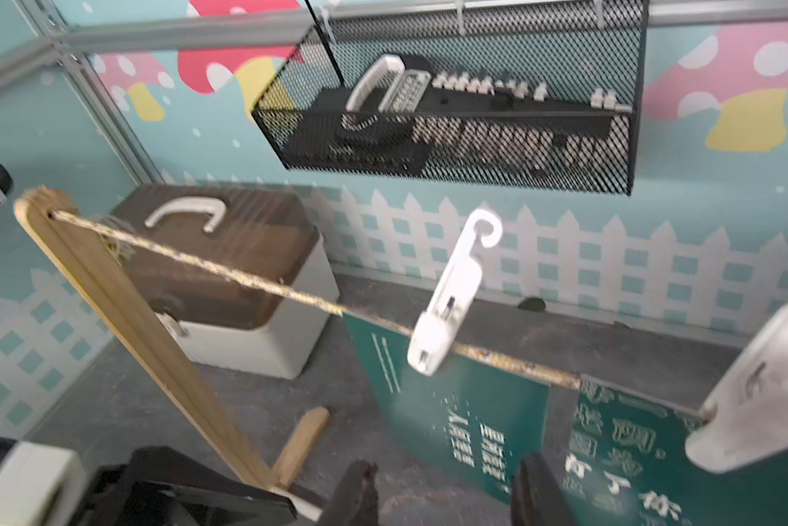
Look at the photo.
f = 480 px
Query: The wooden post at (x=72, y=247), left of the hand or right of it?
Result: left
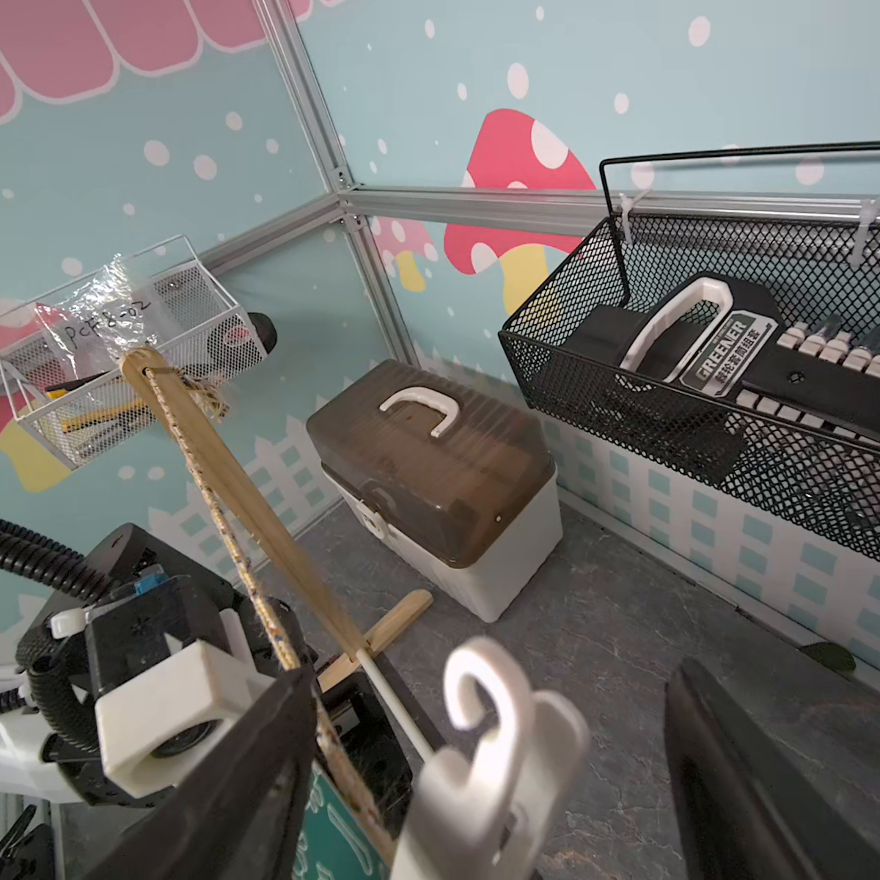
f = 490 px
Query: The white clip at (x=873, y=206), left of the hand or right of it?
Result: right
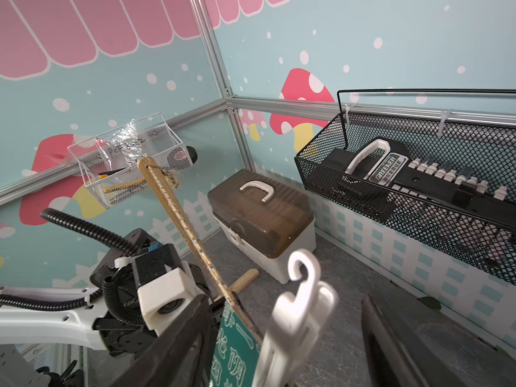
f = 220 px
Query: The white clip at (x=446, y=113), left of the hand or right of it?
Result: right
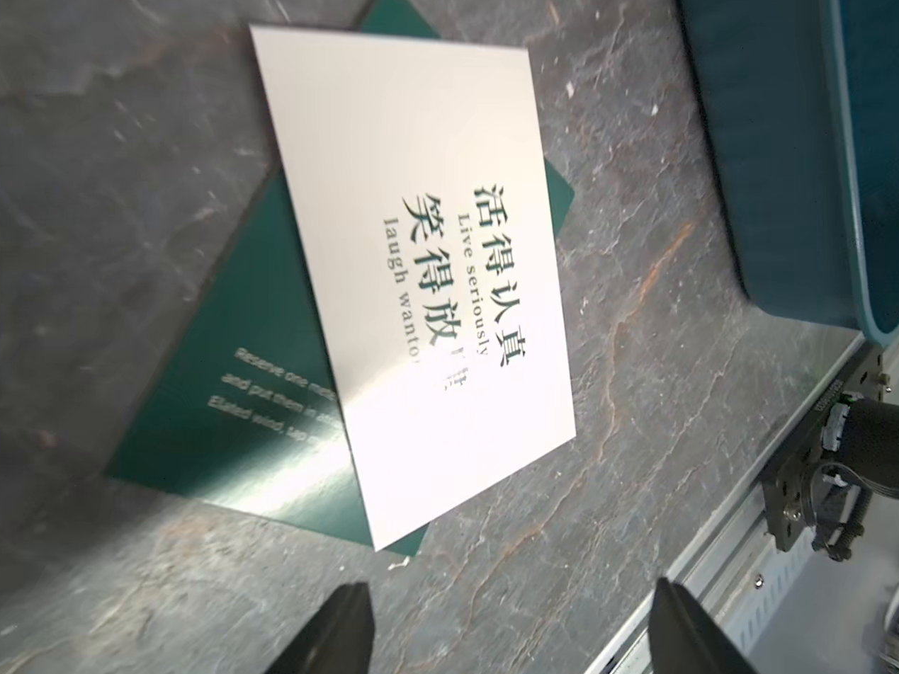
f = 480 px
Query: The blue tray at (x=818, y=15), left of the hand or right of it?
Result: right
